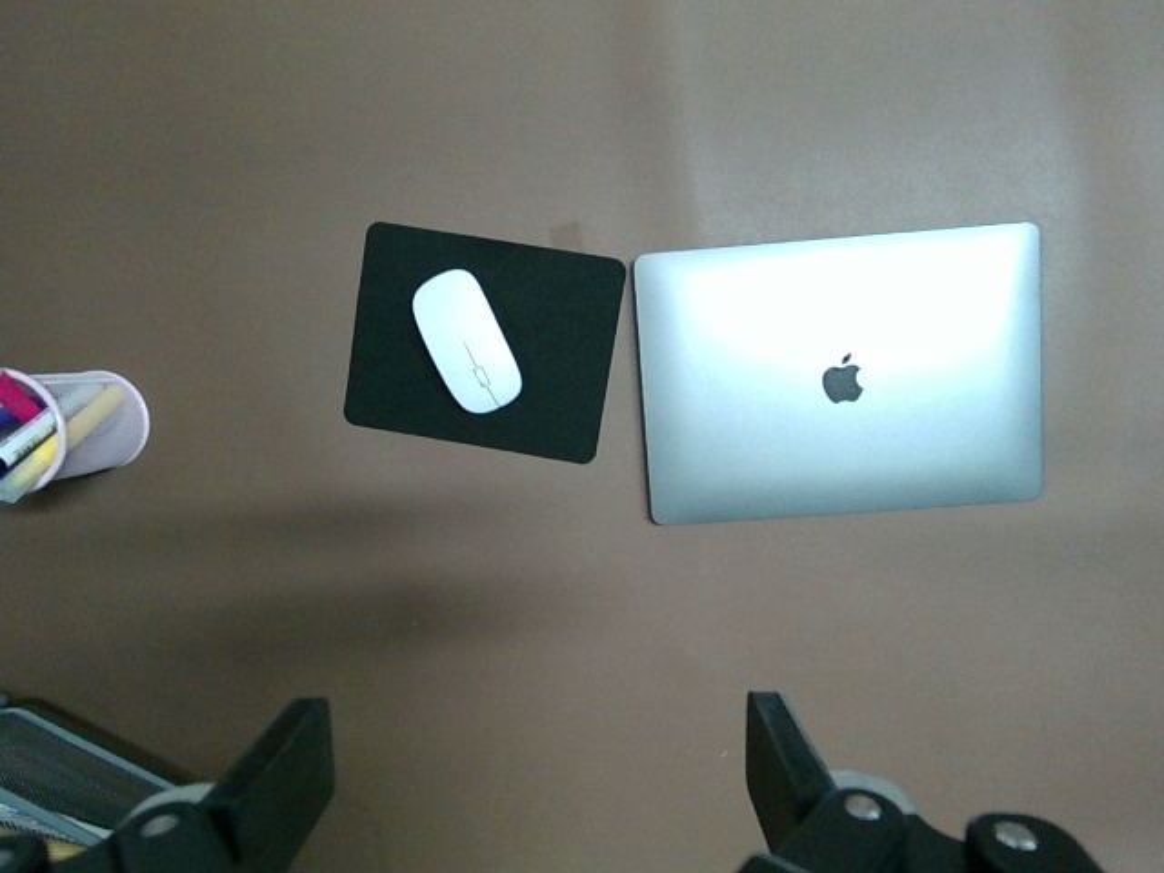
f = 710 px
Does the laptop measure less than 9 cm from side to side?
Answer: no
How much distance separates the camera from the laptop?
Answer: 53.8 cm
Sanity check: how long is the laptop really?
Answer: 30.0 cm
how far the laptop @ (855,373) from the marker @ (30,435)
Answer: 59.4 cm
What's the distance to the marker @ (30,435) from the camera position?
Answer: 48.1 cm
